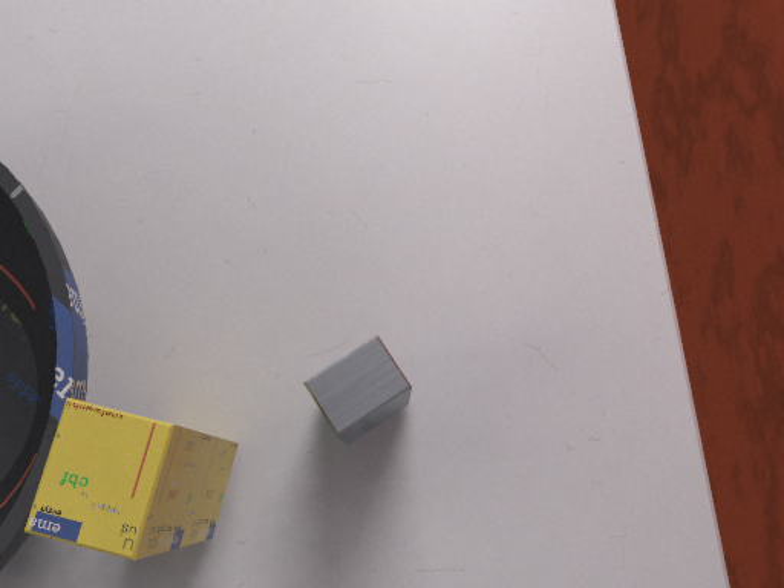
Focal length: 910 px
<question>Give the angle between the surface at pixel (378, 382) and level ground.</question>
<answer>roughly 0°</answer>
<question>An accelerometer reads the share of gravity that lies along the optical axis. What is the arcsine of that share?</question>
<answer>roughly 78°</answer>
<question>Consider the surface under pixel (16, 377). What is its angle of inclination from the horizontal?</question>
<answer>roughly 0°</answer>
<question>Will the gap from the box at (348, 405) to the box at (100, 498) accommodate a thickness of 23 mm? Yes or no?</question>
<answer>yes</answer>
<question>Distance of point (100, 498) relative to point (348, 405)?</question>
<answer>roughly 79 mm</answer>
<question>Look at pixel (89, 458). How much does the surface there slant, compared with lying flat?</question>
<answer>roughly 0°</answer>
